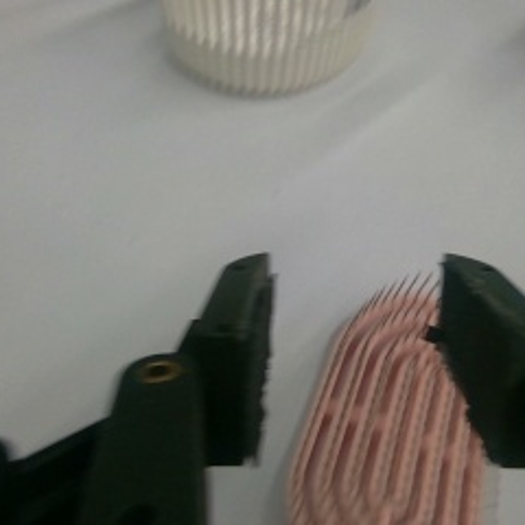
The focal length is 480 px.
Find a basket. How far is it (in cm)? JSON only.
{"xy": [261, 42], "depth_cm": 26.6}
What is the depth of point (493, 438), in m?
0.078
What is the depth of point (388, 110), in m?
0.317
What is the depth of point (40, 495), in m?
0.060
